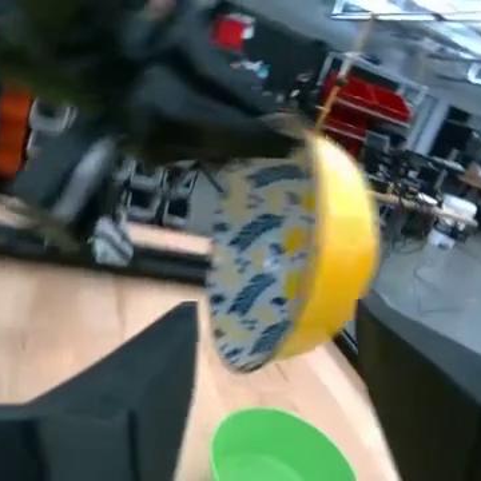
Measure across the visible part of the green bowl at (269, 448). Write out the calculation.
True size ≈ 10.5 cm
Edge pixels: (211, 444), (333, 444)
Apparent size = 333 - 211 = 122 px
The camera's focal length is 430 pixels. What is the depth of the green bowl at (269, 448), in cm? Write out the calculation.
Depth = focal length * true size / apparent size = 430 * 10.5 / 122 = 37.0 cm
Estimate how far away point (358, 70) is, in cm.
481.2
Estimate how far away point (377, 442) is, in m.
0.457
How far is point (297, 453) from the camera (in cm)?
37.6
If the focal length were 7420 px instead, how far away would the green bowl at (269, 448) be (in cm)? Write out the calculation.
Depth = focal length * true size / apparent size = 7420 * 10.5 / 122 = 638.6 cm
